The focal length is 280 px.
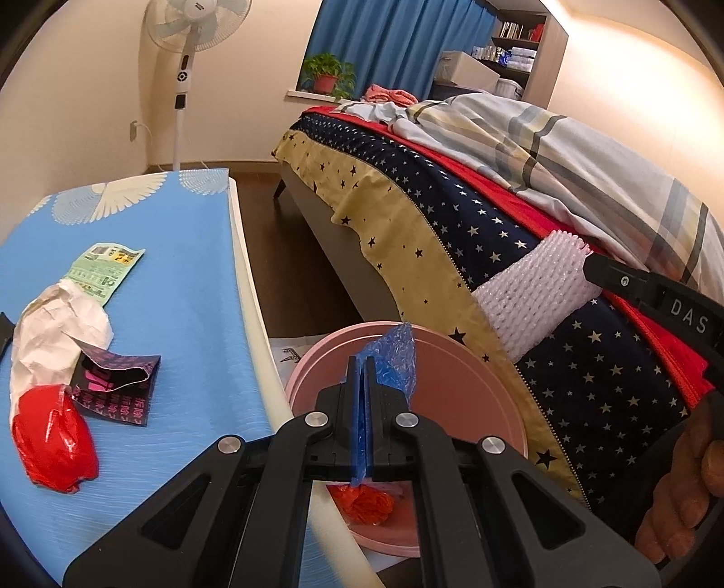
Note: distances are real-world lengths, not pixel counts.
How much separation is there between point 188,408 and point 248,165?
1.508 metres

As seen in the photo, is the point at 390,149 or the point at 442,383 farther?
the point at 390,149

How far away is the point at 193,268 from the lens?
240 mm

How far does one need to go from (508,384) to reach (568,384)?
7.4 cm

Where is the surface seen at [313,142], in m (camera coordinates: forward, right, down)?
(0.714, -0.142, -0.443)

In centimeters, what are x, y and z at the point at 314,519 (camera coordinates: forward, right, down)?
(11.6, -2.7, 12.4)

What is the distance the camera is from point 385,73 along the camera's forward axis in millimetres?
1695

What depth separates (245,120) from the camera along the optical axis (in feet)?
3.767

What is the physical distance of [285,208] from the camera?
1.147 metres

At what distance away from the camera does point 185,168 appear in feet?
3.651

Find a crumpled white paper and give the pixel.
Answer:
(50, 326)

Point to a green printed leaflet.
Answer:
(107, 269)

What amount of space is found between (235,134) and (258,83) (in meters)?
0.302

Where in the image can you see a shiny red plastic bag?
(52, 443)

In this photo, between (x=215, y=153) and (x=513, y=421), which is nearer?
(x=513, y=421)

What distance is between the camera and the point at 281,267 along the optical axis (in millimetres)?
844

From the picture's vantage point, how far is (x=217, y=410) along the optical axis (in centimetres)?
15.2

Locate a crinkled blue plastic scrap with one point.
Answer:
(392, 358)

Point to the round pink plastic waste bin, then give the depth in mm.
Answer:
(462, 362), 316 mm

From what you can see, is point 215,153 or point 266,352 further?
point 215,153

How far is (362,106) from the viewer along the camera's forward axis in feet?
2.286

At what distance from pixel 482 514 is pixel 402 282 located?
1.251 ft

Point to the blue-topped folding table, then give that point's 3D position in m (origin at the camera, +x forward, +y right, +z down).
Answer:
(181, 272), at (0.234, -0.179, -0.024)
